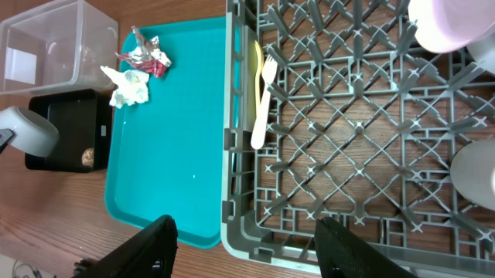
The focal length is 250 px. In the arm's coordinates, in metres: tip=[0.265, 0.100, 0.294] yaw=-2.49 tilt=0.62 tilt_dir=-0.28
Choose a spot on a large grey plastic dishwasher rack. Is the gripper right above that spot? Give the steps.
Large grey plastic dishwasher rack: pixel (267, 236)
Where the gripper would land: (325, 173)
Error right in the image ≈ -0.079 m
Error up in the image ≈ -0.094 m
Image right, in the arm's axes = (cos(yaw), sin(yaw)) = (cos(-2.49), sin(-2.49)) = (-0.795, -0.606)
Image up, in the arm's axes = (-sin(yaw), cos(yaw)) = (0.606, -0.795)
Move = error right · image right + error up · image up = -0.079 · (-0.795, -0.606) + (-0.094) · (0.606, -0.795) = (0.006, 0.123) m
Goal = tip + move = (0.265, 0.100) + (0.006, 0.123) = (0.271, 0.223) m
Length of the move = √(0.006² + 0.123²) = 0.123 m
Lined up (within 0.02 m)? 0.123 ≥ 0.02, so no
